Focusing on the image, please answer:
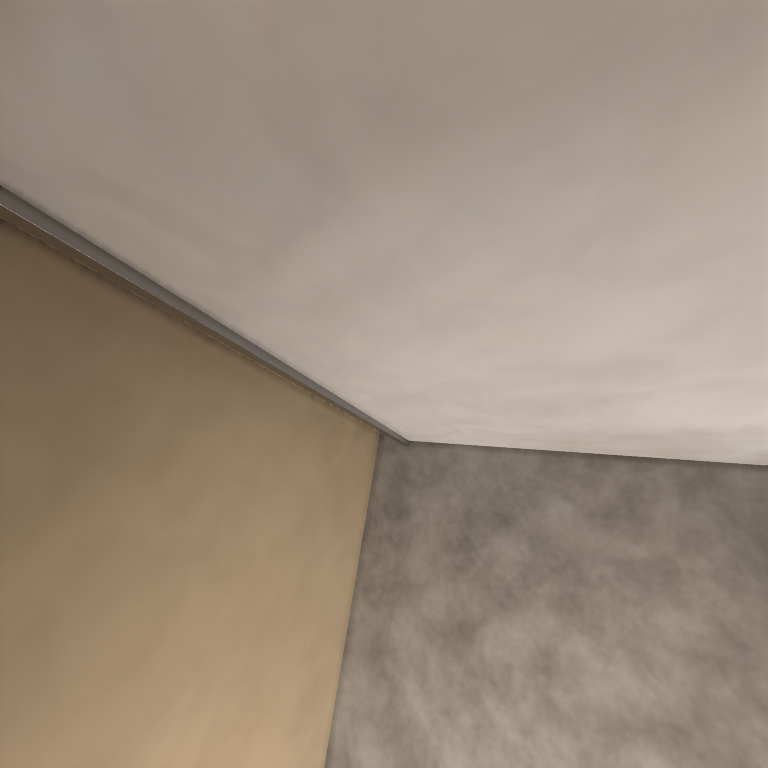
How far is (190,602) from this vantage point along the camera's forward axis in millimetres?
1346

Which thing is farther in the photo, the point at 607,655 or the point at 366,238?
the point at 607,655

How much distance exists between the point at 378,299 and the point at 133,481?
1120mm

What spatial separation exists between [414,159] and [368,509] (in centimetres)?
255.5

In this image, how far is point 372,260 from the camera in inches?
28.90

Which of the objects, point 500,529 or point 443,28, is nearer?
point 443,28

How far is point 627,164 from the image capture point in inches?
18.24

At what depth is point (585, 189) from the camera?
19.94 inches

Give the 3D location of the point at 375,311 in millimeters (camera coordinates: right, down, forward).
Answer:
(-25, -212, 930)

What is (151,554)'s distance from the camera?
3.999 ft

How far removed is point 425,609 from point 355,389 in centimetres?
167.2

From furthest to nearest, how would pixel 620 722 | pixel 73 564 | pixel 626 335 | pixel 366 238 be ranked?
pixel 620 722 > pixel 73 564 > pixel 626 335 > pixel 366 238

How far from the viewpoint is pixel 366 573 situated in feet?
8.039

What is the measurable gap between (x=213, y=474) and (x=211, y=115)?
136.1 cm

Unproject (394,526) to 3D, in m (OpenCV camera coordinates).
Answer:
(0.082, 1.114, 2.493)

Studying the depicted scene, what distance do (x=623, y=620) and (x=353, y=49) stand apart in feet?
8.439

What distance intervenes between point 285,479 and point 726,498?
245.9cm

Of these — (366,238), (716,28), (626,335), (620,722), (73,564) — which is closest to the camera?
(716,28)

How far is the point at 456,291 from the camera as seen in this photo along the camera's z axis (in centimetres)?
78.9

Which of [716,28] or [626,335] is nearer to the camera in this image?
[716,28]

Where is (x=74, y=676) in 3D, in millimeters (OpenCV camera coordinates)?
(-988, 934, 1017)

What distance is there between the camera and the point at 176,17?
391mm

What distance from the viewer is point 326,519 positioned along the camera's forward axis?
216.5 cm
